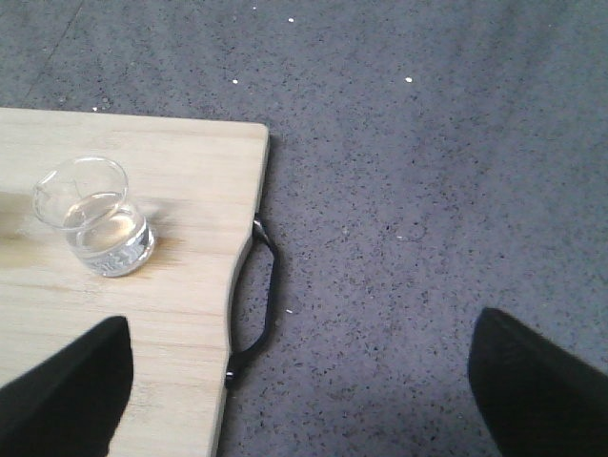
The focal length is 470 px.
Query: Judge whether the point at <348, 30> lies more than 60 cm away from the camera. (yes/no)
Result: No
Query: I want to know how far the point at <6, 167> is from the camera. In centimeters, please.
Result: Approximately 33.9 cm
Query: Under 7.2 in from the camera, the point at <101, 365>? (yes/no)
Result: Yes
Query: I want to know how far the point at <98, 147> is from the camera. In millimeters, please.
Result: Approximately 347 mm
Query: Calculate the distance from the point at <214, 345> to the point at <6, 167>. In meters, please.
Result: Approximately 0.210 m
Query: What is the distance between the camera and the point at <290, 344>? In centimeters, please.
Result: Approximately 28.4 cm
